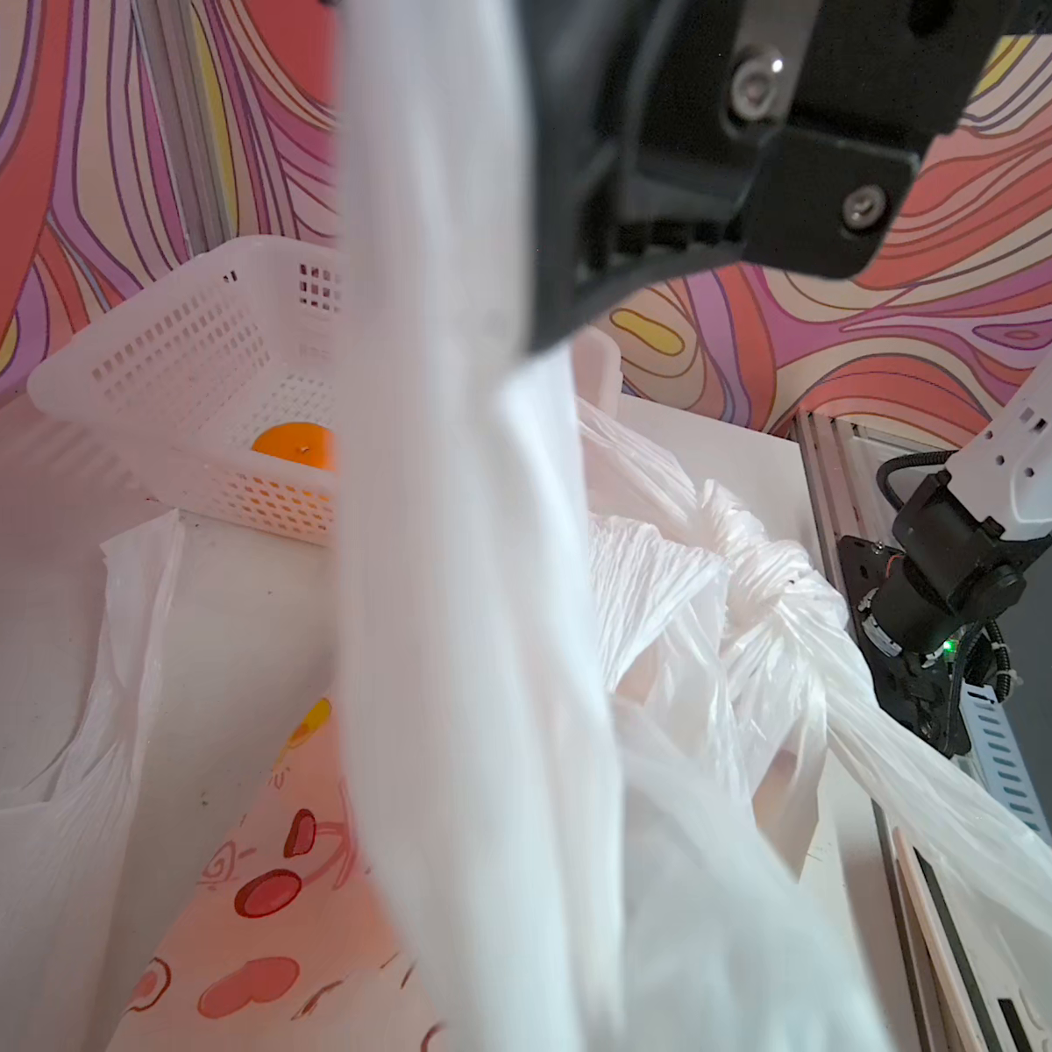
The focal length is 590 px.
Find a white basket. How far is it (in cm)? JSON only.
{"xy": [205, 363], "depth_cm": 47.3}
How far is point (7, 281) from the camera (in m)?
0.49
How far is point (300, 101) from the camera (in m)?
0.59
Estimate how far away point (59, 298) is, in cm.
53.5
